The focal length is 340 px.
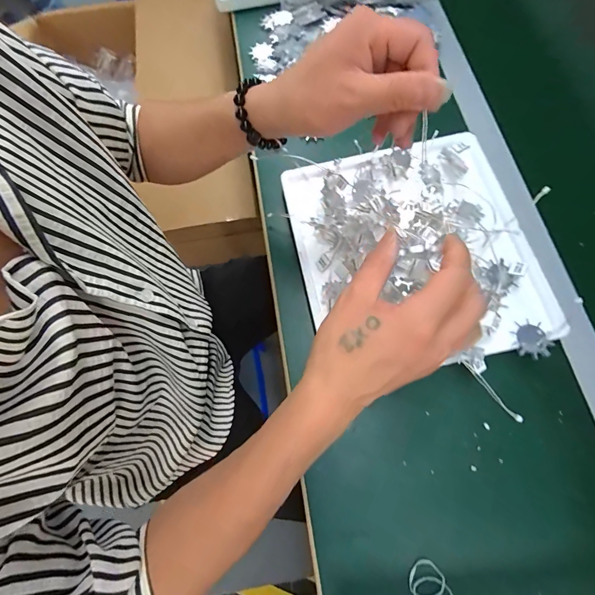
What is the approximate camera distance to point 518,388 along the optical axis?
0.342 meters

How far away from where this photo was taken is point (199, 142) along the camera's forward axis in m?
0.348

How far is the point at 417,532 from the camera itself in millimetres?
314

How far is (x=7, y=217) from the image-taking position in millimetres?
186

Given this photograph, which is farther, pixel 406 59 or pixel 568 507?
pixel 568 507

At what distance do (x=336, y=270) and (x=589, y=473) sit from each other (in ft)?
1.036

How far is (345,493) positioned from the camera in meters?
0.342

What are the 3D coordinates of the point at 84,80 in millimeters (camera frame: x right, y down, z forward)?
(-187, -190, 297)

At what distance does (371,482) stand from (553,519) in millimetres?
165

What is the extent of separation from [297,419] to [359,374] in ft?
0.194

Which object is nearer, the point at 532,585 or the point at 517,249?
the point at 532,585

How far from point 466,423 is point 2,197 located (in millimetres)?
409

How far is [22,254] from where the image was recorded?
202 millimetres

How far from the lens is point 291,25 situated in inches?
21.11

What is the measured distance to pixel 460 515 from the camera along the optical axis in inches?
12.27

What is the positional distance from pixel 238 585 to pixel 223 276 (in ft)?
2.713

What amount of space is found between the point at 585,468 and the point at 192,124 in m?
0.513

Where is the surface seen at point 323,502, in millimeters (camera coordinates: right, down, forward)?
(27, 210, 345)

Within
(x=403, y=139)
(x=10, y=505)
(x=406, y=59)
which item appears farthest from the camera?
(x=403, y=139)

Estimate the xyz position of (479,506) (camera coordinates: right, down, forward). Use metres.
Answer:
(0.169, 0.194, 0.313)

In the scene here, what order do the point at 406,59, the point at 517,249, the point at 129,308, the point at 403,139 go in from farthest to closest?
the point at 517,249 > the point at 129,308 > the point at 403,139 > the point at 406,59

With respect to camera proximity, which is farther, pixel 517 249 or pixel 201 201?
pixel 201 201

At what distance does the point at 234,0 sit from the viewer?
0.556 meters
